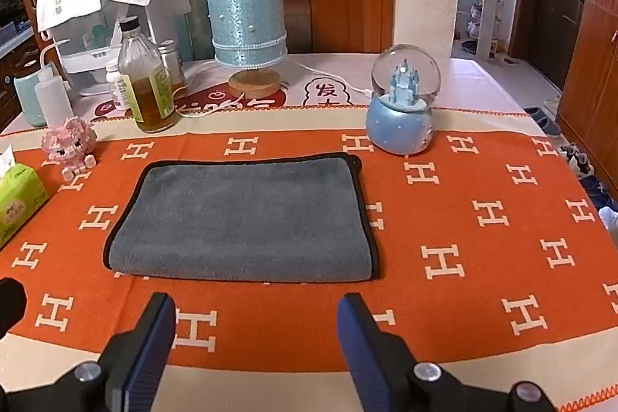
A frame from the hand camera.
sensor-to-grey towel distance: 41.6 centimeters.
foreground pick, the tissue pack vs the pink toy: The tissue pack.
the grey towel longest visible dimension: 29.4 centimeters.
